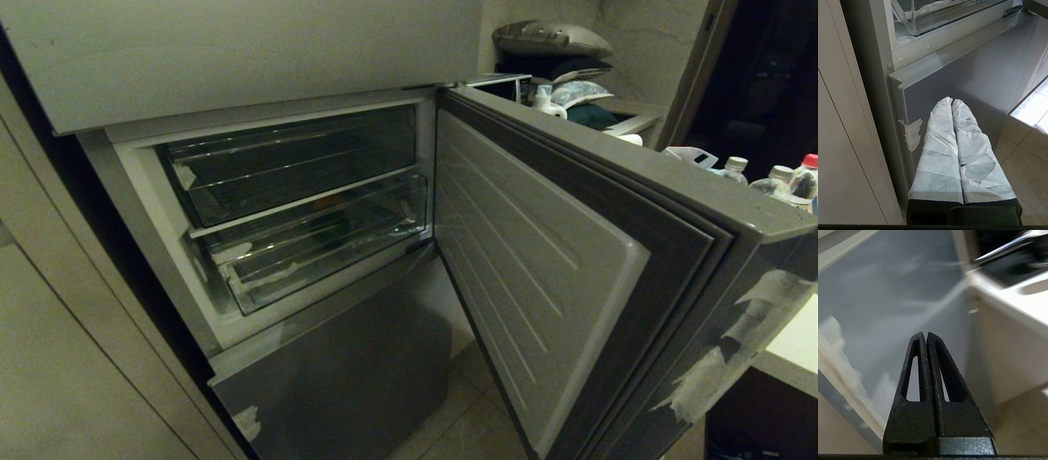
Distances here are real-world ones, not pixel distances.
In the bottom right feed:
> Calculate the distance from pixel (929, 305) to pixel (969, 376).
Around 36.8 centimetres
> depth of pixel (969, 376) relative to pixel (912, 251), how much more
Around 30.4 centimetres
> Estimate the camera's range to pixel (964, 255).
Around 64.3 centimetres
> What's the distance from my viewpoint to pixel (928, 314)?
Around 66.7 centimetres
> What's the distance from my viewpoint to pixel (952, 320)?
Around 71.6 centimetres
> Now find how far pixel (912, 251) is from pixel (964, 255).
Around 16.8 centimetres
